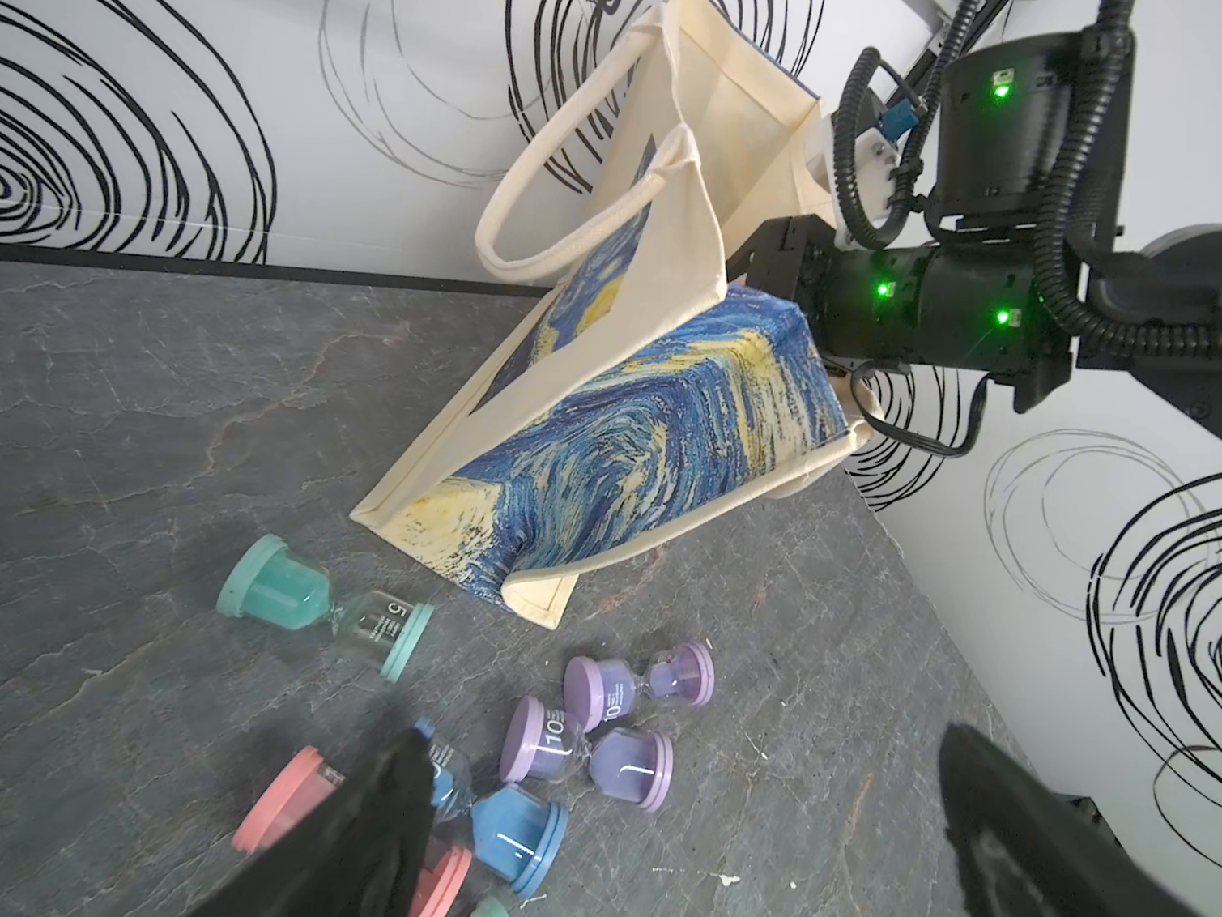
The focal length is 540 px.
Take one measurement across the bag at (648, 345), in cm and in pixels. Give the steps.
Actual size ≈ 40.3 cm
Opposite edges: (448, 578), (804, 165)
Apparent size = √((804 − 448)² + (578 − 165)²) = 545 px
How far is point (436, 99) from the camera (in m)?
0.441
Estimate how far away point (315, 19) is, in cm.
36.9
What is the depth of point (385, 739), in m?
0.313
